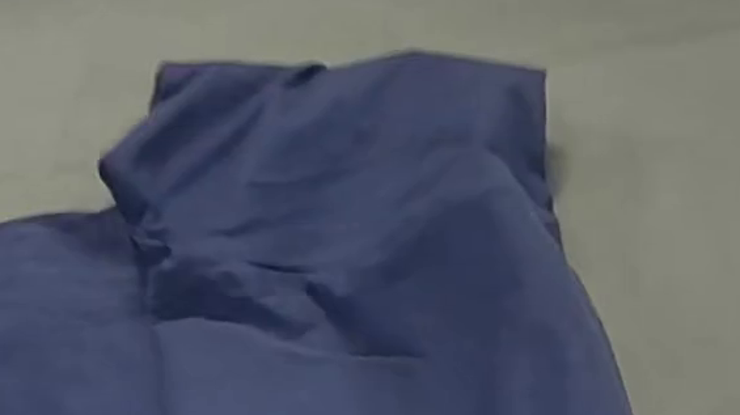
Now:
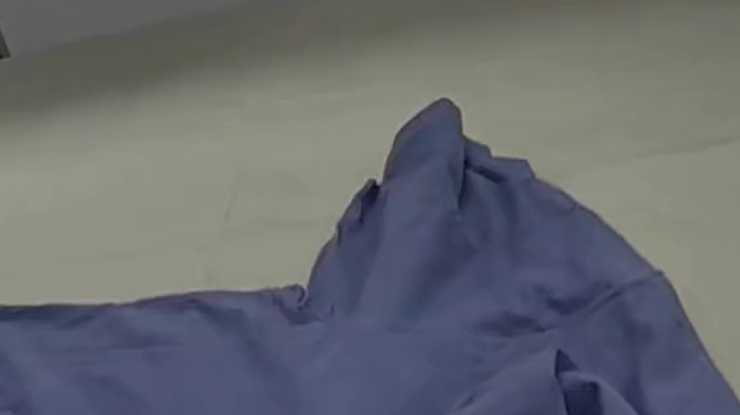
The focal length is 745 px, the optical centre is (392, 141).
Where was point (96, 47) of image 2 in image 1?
out of view
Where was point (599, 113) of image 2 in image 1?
out of view
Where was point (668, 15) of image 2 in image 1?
out of view
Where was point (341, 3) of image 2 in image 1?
out of view
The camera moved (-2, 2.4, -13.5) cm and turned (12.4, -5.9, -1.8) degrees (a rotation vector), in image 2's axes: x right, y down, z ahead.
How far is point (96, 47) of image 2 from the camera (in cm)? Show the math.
Match in image 1: out of view, so can't triangulate
Depth ≈ 100.0 cm
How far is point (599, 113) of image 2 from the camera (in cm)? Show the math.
Match in image 1: out of view, so can't triangulate
Depth ≈ 53.9 cm
